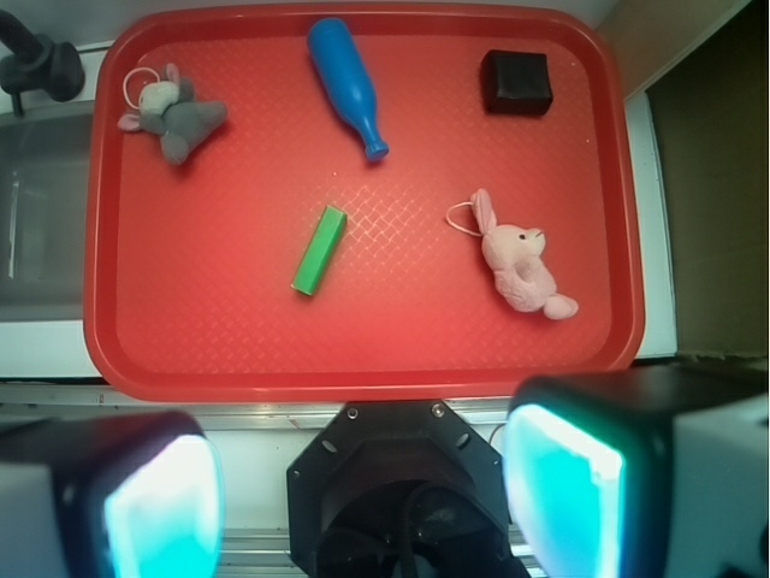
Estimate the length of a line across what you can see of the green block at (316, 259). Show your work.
Actual span ≈ 6.0 cm
Edge pixels: (301, 293), (339, 210)
Span in pixels = √((339 − 301)² + (293 − 210)²) = 91 px
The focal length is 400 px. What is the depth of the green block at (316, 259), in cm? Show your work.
Distance = focal length × actual span ÷ span in pixels = 400 × 6.0 ÷ 91 = 26.4 cm
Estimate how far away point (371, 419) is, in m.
0.263
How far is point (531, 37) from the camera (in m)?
0.304
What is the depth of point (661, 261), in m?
0.299
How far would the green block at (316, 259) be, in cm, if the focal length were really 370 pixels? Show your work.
Distance = focal length × actual span ÷ span in pixels = 370 × 6.0 ÷ 91 = 24.4 cm
